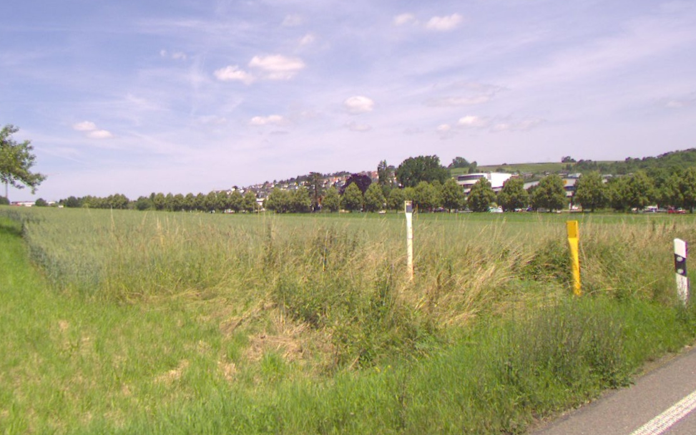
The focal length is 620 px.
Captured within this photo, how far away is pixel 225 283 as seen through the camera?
9.13 meters

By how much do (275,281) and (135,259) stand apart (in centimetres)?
234

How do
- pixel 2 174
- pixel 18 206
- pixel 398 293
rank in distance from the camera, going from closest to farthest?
pixel 398 293 < pixel 2 174 < pixel 18 206

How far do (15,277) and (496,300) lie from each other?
28.1ft

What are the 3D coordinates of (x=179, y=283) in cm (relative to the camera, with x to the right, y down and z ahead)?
(-262, 98, 936)

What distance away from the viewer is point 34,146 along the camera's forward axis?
21.7m

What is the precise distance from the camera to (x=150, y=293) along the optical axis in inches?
348

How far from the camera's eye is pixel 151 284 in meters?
9.02

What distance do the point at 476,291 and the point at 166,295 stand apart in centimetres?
439

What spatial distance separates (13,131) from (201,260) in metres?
16.8

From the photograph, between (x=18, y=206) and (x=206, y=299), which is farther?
(x=18, y=206)

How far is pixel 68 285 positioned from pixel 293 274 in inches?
158

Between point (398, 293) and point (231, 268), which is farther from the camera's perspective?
point (231, 268)

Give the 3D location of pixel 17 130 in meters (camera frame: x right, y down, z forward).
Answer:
(-12.47, -3.18, 21.71)

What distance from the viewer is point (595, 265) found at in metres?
9.75

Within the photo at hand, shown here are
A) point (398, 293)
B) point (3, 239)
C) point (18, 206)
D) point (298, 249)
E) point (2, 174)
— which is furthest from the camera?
point (18, 206)

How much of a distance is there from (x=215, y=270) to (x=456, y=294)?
3471 mm

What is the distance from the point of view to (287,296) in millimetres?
8121

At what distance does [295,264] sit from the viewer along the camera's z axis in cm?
990

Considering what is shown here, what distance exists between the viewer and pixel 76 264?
33.3 ft

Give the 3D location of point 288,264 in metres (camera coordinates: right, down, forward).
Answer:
(-0.97, 0.72, 9.87)

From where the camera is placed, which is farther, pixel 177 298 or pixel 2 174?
pixel 2 174

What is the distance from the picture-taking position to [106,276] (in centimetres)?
894
